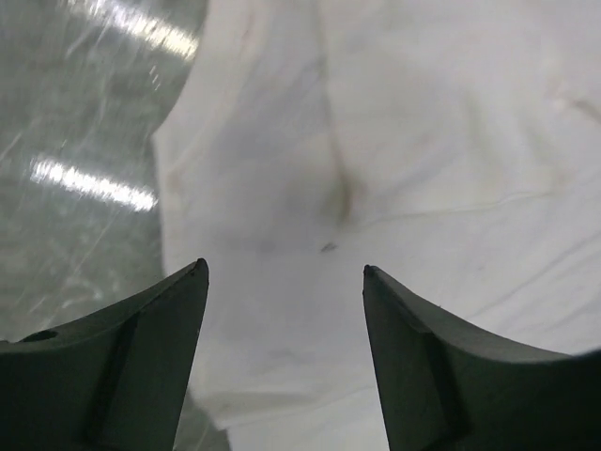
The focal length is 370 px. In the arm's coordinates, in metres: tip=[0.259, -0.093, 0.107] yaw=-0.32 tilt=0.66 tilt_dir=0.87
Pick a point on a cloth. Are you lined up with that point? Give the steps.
Cloth: at (416, 138)
Where the gripper would land if lowered straight down: (249, 214)
Offset right in the image ≈ 0.110 m
Offset up in the image ≈ 0.049 m
Image right, in the arm's axes = (cos(yaw), sin(yaw)) = (cos(-0.32), sin(-0.32)) = (0.949, -0.315)
Image up, in the arm's axes = (-sin(yaw), cos(yaw)) = (0.315, 0.949)
Move = offset right × image right + offset up × image up = 0.110 × (0.949, -0.315) + 0.049 × (0.315, 0.949) = (0.120, 0.012) m
Target = tip + move = (0.259, -0.093) + (0.120, 0.012) = (0.379, -0.081) m
Distance to move = √(0.120² + 0.012²) = 0.121 m
Lined up (within 0.02 m)? 0.121 ≥ 0.02, so no
